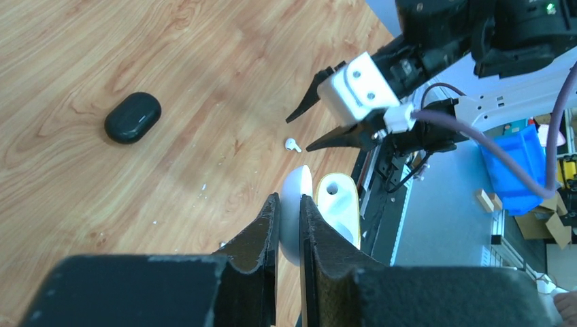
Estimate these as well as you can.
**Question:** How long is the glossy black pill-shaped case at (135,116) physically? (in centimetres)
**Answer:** I'd guess 6.6 cm.

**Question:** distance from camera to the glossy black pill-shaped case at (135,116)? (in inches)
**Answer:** That's 12.5 in.

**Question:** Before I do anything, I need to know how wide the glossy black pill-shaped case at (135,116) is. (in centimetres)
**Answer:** It measures about 3.9 cm.

